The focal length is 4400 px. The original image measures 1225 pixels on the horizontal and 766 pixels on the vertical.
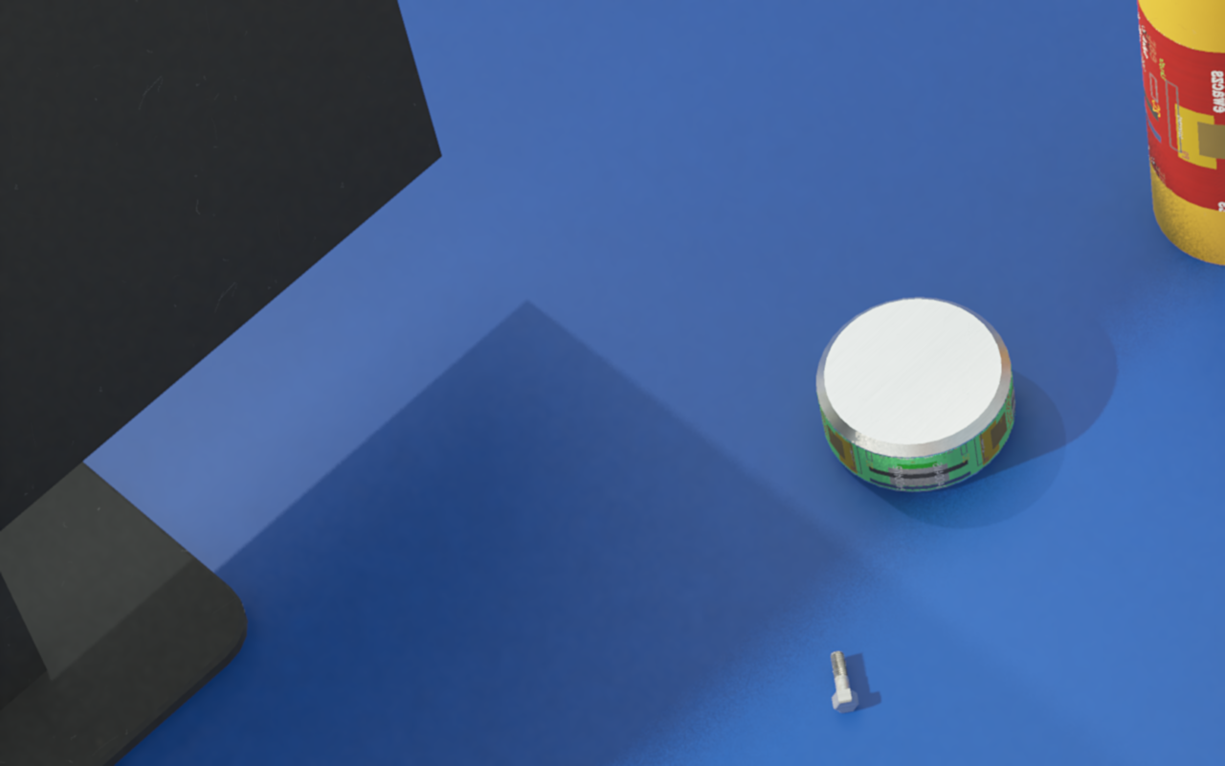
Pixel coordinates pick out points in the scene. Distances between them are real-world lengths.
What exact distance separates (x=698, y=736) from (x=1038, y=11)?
0.41m

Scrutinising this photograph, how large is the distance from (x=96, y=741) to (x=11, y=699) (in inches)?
1.80

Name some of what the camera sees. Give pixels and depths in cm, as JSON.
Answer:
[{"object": "can", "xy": [916, 394], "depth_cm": 190.4}]

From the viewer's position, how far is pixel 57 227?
5.901ft

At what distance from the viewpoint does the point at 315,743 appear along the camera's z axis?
6.193 feet

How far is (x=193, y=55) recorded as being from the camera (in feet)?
5.91

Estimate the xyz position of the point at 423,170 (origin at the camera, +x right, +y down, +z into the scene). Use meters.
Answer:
(-0.084, -0.095, 1.963)

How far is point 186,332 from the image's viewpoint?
1902 mm

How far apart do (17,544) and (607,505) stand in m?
0.26

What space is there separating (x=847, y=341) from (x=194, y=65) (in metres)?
0.32

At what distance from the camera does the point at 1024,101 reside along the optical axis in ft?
6.67

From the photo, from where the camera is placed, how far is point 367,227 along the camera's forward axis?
2.05 meters

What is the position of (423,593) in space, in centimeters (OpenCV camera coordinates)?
(-8.3, 9.2, 192.4)

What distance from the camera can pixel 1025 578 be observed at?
74.15 inches

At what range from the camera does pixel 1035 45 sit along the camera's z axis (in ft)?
6.73
